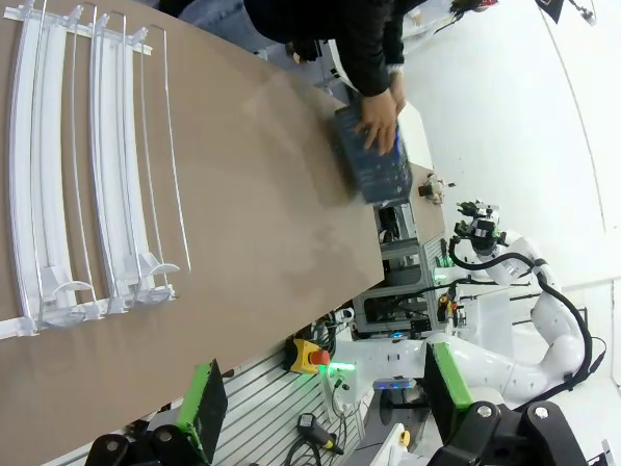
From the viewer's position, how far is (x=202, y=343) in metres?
0.51

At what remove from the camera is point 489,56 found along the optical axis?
3679 millimetres

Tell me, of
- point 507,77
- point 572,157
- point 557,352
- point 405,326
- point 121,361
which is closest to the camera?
point 121,361

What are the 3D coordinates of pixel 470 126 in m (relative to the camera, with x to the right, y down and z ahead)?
(1.812, -1.235, 3.913)

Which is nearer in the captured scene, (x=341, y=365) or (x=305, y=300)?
(x=305, y=300)

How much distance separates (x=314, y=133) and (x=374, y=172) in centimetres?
22.4

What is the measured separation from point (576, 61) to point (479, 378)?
13.595 ft

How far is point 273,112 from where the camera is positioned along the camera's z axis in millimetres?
795

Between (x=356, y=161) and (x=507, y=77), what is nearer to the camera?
(x=356, y=161)

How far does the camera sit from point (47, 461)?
269 mm

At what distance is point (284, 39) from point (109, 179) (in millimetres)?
617

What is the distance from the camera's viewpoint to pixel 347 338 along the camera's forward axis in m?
1.19

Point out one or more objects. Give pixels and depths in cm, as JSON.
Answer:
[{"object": "dispenser", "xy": [88, 165], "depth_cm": 39.5}]

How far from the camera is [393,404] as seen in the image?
3.62 m

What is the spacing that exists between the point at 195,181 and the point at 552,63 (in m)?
4.38

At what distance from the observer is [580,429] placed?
253.4 centimetres

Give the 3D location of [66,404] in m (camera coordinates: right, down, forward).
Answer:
(-0.264, 0.178, 0.314)

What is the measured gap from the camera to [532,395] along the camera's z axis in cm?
76.3
